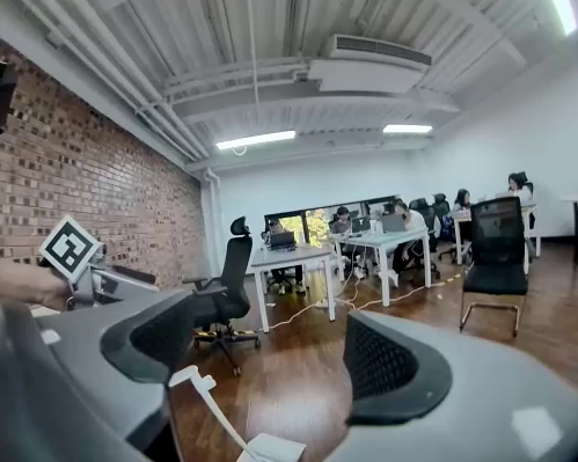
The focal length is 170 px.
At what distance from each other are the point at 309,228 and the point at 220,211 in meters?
2.072

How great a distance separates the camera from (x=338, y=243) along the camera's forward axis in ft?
9.342

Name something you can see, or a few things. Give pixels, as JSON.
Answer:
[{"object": "dustpan", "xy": [270, 456]}]

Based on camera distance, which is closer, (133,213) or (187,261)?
(133,213)

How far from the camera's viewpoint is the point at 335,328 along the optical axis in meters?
1.646

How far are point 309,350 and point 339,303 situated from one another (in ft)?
2.905

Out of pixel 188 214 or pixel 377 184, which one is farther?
pixel 377 184

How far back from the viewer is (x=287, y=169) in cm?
375.4

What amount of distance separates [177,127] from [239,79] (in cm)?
104.8

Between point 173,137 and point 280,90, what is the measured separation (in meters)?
1.714

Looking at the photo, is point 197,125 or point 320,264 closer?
point 197,125

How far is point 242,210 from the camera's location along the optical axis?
3685mm

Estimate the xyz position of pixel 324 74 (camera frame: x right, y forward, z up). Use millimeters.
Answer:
(445, 1476, 1676)

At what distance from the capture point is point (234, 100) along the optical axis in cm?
177.9

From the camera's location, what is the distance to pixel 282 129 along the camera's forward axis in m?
3.070

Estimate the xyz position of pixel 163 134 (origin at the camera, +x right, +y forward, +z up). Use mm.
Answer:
(-1608, 1716, 1230)

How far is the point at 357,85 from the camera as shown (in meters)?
1.695

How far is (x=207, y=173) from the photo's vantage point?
296.0cm
